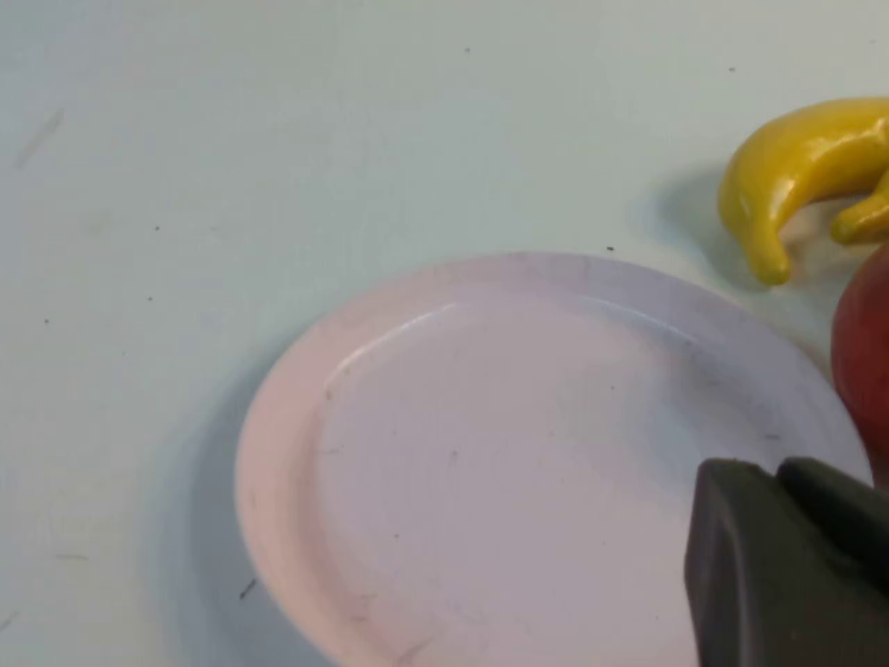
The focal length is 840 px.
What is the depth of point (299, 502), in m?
0.262
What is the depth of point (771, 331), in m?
0.293
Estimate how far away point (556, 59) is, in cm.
47.5
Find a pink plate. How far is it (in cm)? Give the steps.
Pixel: (418, 459)
Edge pixels: (238, 459), (864, 459)
Apparent span = 864 - 238 = 626 px
True span ≈ 19.0 cm
Depth = focal length × true span / apparent span = 840 × 19.0 / 626 = 25.5 cm
